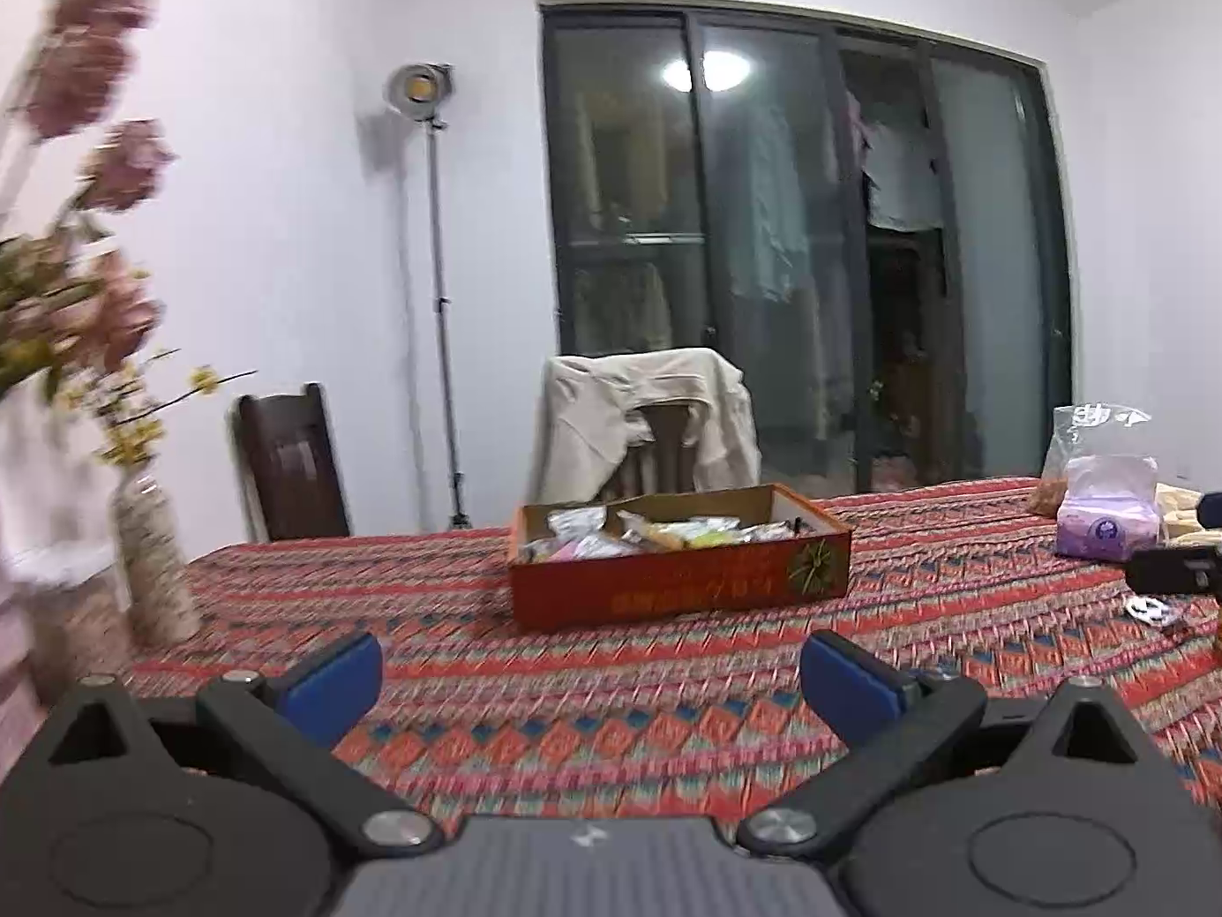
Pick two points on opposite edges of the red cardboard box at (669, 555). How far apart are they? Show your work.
True span ~ 32.0 cm
Edge pixels: (509, 570), (849, 540)
Apparent span = sqrt((849 - 509)**2 + (570 - 540)**2) = 341 px
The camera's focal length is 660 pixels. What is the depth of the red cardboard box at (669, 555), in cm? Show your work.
Distance = focal length * true span / apparent span = 660 * 32.0 / 341 = 61.9 cm
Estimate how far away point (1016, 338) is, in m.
2.383
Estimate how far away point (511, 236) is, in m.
2.058
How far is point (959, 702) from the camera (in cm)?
8.2
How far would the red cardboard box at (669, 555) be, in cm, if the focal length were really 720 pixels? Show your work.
Distance = focal length * true span / apparent span = 720 * 32.0 / 341 = 67.6 cm
